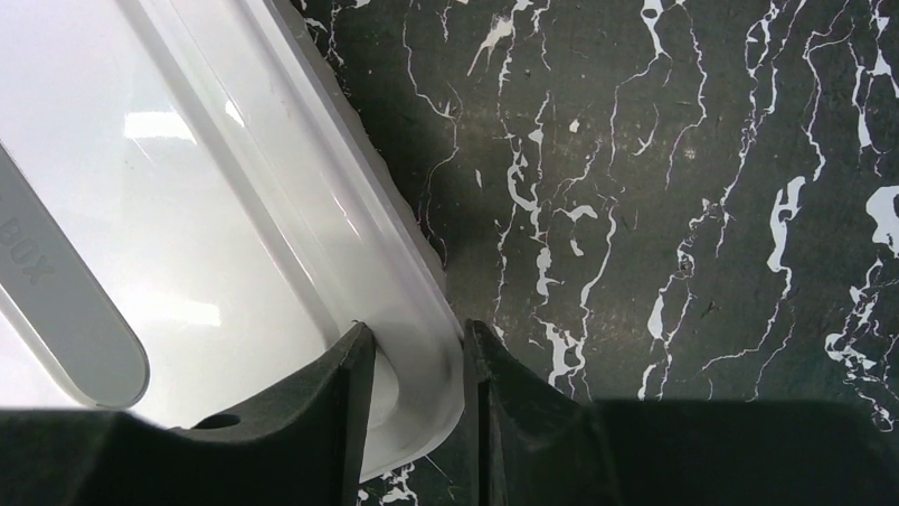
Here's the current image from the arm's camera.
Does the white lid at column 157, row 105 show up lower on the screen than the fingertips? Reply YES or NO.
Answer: NO.
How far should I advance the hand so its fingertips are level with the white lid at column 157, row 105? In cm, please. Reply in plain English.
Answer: Roughly 4.1 cm.
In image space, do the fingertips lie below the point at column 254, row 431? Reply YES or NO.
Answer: NO.
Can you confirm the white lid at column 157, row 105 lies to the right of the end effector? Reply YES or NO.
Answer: NO
